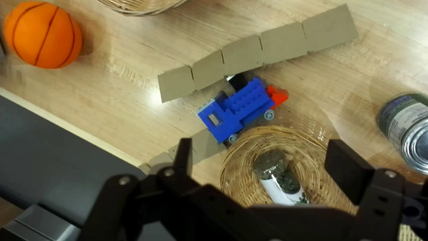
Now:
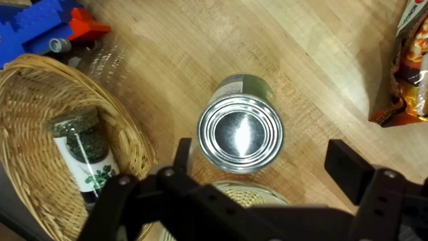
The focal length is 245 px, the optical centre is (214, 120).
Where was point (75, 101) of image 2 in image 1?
[260, 149]
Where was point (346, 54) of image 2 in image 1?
out of view
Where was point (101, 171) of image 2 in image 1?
[301, 198]
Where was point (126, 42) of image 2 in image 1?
[295, 96]
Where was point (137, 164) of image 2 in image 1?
[315, 186]
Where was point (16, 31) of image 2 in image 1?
[234, 113]
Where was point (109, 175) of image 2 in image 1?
[306, 199]
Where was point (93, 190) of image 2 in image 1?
hidden
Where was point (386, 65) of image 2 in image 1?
out of view
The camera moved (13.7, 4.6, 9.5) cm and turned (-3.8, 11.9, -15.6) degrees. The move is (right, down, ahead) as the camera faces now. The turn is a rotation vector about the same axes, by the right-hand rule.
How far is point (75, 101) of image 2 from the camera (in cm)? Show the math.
In image 1: (260, 149)
Lens distortion: small
With the camera's turn undone = (260, 149) rotated by (3.8, -11.9, 15.6) degrees = (202, 137)
Shift in x = 202 - 75 = 127 px
Pixels from centre = 202 - 214 = -12 px
Depth = (focal length · move right - pixels from centre · move ahead) / shift = (245 · 13.7 - (-12) · 9.5) / 127 = (3356.5 - (-114)) / 127 = 3470.5 / 127 = 27.3 cm
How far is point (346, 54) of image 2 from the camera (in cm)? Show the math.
In image 1: out of view, so can't triangulate
Estimated depth ≈ 22.1 cm
